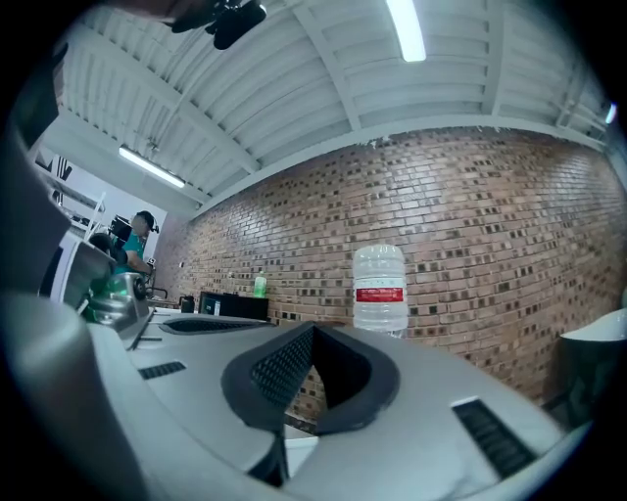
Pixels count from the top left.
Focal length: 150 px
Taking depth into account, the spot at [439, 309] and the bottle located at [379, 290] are 0.451 metres apart.
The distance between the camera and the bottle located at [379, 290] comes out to 0.516 metres.
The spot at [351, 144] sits 1.208 metres from the camera.
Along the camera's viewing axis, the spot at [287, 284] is 1.054 metres out.
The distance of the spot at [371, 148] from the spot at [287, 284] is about 1.322 metres.
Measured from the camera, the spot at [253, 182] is 1.718 metres away.
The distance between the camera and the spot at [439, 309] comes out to 0.603 metres.
